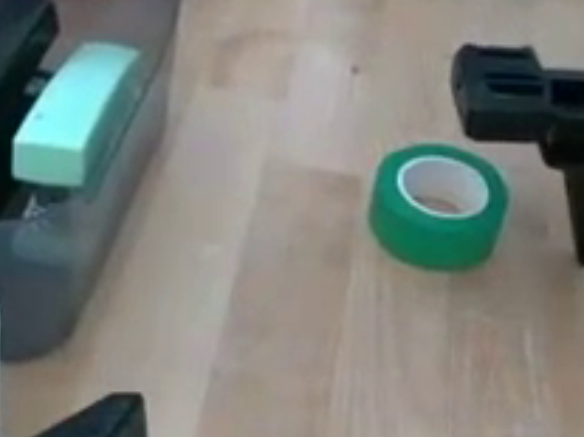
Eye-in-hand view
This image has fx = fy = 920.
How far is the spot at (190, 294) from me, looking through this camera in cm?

38.6 centimeters

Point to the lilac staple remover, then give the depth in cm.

I don't see the lilac staple remover anywhere in the frame.

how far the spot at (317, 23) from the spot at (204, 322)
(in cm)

24.5 centimeters

